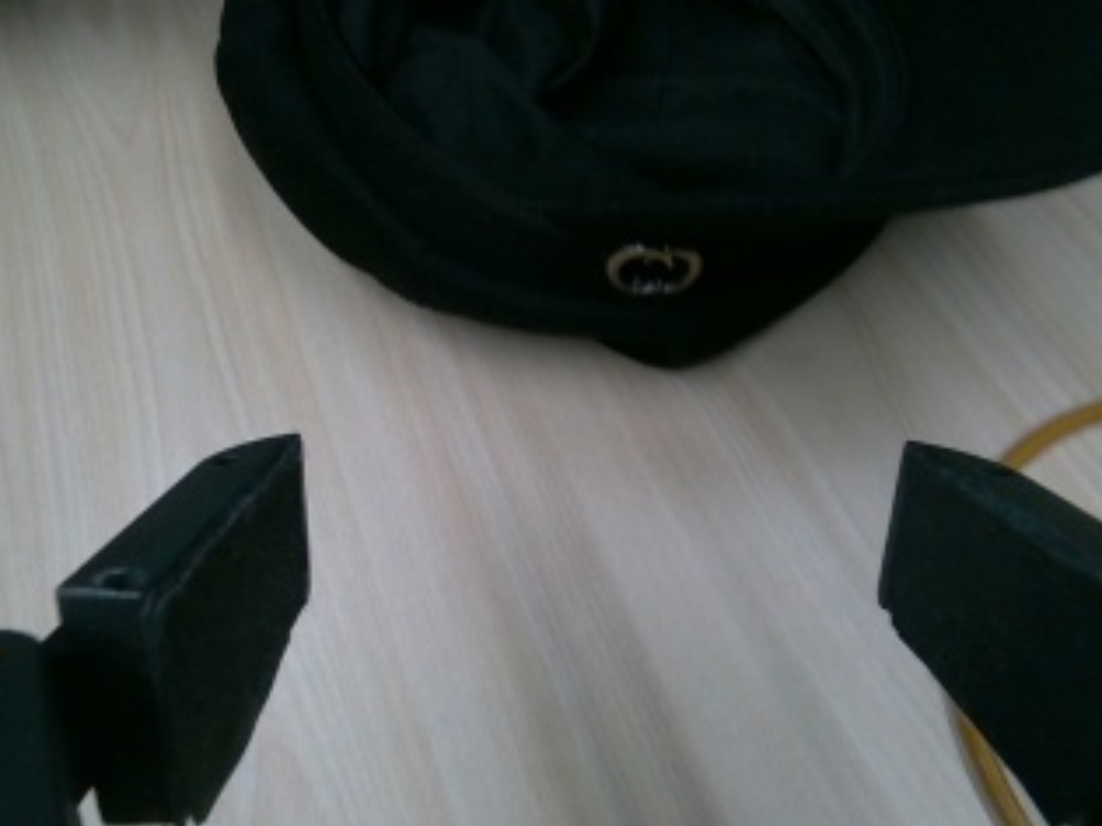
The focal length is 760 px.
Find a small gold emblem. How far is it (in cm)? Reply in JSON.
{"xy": [655, 267], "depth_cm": 19.9}
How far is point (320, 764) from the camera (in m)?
0.185
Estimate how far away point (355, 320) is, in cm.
24.5
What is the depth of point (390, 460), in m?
0.221
